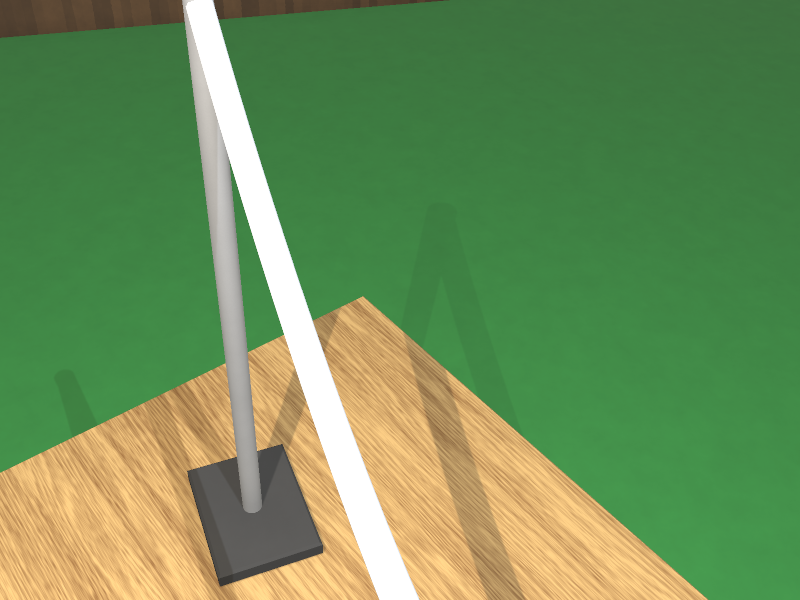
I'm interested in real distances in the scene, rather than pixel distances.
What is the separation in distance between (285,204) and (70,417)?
2.724 ft

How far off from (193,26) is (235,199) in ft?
6.442

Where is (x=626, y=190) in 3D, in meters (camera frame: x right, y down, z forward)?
(0.626, -0.303, 2.471)

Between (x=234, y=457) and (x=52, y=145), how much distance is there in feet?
6.693

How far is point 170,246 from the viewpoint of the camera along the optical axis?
2.197 metres

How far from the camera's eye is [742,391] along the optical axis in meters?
1.912

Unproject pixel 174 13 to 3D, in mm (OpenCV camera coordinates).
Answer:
(-785, -997, 3111)

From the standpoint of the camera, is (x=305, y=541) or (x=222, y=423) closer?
(x=305, y=541)

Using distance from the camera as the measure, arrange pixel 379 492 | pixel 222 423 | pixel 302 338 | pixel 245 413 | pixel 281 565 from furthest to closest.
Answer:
pixel 222 423 > pixel 379 492 > pixel 281 565 > pixel 245 413 > pixel 302 338

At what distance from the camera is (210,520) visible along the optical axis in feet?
2.272

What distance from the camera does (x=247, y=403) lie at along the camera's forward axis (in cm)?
61.8

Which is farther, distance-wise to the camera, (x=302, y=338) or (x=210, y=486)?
(x=210, y=486)

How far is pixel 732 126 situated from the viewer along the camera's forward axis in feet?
9.066

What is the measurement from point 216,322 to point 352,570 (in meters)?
1.379

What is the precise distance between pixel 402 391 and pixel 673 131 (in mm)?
2159

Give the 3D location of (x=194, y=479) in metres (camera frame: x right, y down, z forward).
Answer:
(-0.166, 0.145, 0.721)

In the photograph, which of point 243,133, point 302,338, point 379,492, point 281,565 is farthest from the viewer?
point 379,492

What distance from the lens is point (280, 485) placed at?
72.0cm

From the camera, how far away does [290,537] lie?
0.684m

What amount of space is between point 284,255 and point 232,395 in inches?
9.54

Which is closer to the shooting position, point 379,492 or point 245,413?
point 245,413

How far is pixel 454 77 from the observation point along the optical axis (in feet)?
9.592

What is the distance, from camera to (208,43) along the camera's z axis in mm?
422
